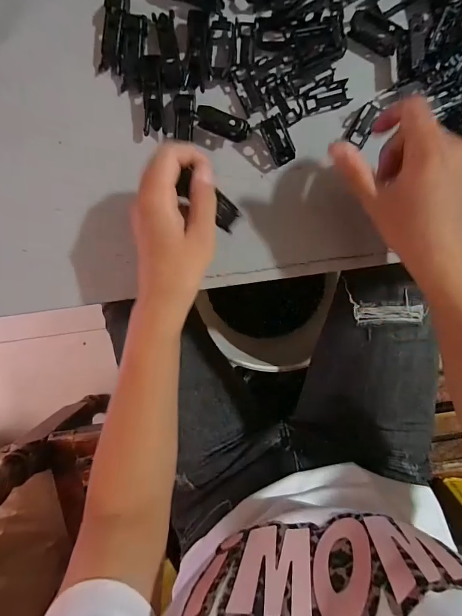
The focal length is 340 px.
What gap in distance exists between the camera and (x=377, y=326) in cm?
41.8

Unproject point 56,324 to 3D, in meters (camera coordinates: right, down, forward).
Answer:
(-0.497, 0.046, 0.998)

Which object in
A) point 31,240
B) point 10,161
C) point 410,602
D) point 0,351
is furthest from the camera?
point 0,351

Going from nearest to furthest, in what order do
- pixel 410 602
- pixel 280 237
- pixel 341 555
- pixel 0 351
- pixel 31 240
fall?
pixel 410 602 → pixel 341 555 → pixel 280 237 → pixel 31 240 → pixel 0 351

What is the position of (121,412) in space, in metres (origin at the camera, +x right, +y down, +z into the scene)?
(-0.085, 0.082, 0.275)

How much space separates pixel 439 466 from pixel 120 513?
54.9 cm

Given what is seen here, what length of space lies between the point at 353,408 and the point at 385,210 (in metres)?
0.282

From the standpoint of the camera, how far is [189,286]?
259 mm

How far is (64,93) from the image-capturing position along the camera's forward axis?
0.373 m

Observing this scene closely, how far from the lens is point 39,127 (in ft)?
1.246

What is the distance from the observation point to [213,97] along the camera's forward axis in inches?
12.12

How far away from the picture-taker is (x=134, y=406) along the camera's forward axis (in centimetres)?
27.2

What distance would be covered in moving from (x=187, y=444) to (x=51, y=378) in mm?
750

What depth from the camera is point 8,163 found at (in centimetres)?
37.7

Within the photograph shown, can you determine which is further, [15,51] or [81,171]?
[81,171]

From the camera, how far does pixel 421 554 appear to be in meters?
0.226

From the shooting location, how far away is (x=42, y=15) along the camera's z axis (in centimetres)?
32.8

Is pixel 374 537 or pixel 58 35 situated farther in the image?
pixel 58 35

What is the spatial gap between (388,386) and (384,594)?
248 mm

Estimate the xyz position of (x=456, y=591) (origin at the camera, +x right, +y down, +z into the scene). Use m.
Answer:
(0.130, 0.162, 0.198)

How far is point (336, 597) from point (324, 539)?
39 millimetres

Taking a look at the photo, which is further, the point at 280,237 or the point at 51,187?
the point at 51,187

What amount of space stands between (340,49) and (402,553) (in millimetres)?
391
